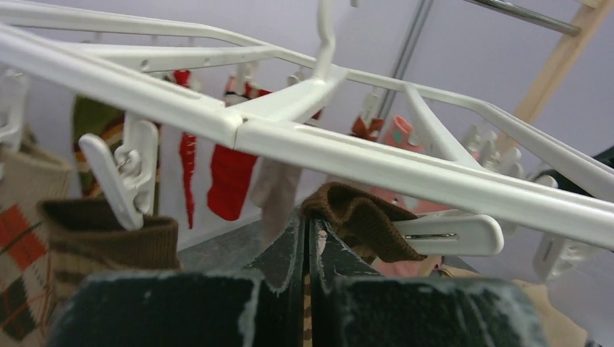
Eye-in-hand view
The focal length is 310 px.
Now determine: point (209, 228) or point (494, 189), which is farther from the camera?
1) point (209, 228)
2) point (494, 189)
1
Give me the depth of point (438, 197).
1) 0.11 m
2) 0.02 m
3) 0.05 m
1
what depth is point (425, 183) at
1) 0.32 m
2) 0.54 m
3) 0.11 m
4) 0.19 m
3
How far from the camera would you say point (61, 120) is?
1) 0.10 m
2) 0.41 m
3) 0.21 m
2
